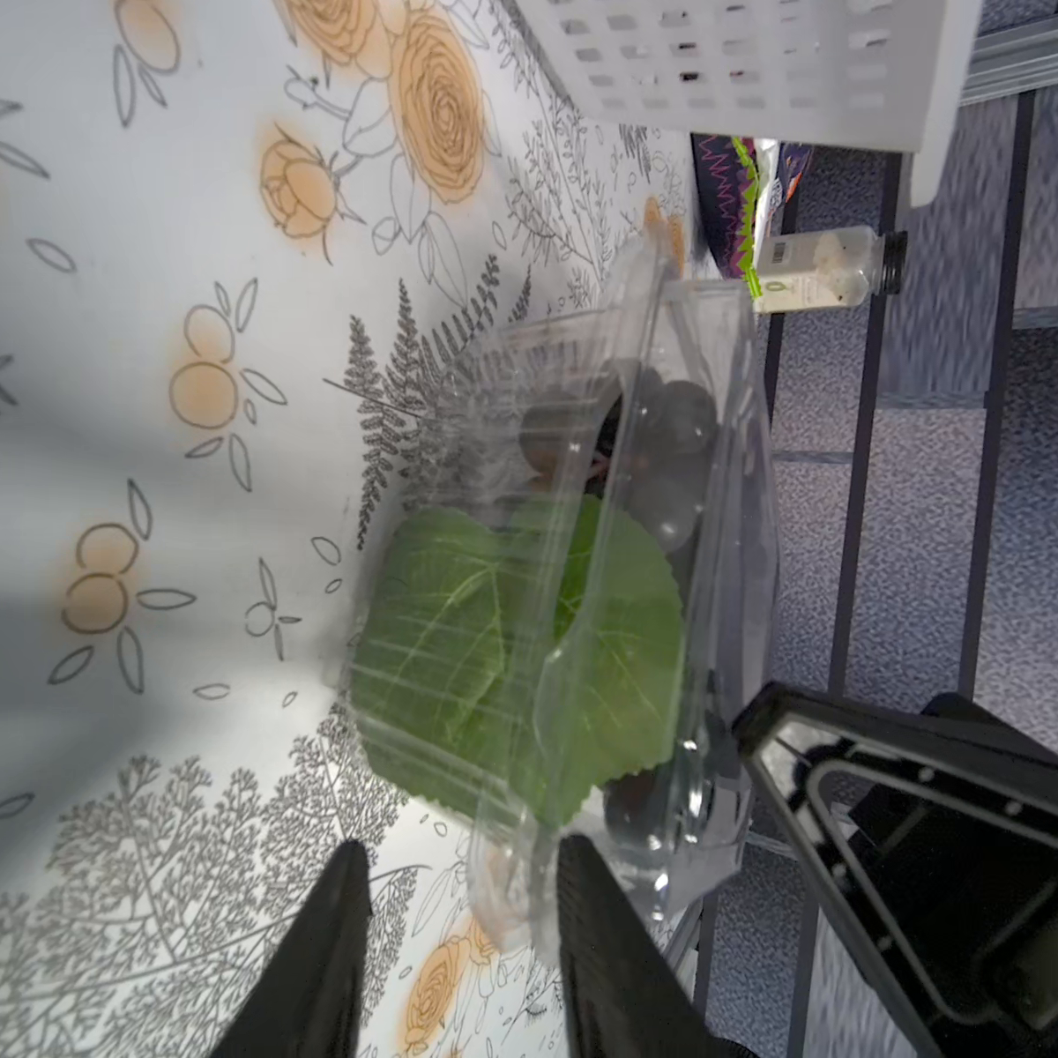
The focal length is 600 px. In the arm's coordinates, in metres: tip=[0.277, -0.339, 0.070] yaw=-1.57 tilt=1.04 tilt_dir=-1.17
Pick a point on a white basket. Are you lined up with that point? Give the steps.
White basket: at (808, 71)
Where the gripper would land if lowered vertically: (254, 773)
Gap right in the picture ≈ 0.103 m
Gap up in the picture ≈ 0.145 m
Picture right, in the arm's axes = (cos(yaw), sin(yaw)) = (cos(-1.57), sin(-1.57)) = (0.001, -1.000)
Picture up, in the arm's axes = (-sin(yaw), cos(yaw)) = (1.000, 0.001)
Move = gap right × picture right + gap up × picture up = 0.103 × (0.001, -1.000) + 0.145 × (1.000, 0.001) = (0.145, -0.103) m
Goal = tip + move = (0.277, -0.339) + (0.145, -0.103) = (0.422, -0.442) m
Length of the move = √(0.145² + (-0.103)²) = 0.178 m
Lined up (within 0.02 m)? 0.178 ≥ 0.02, so no
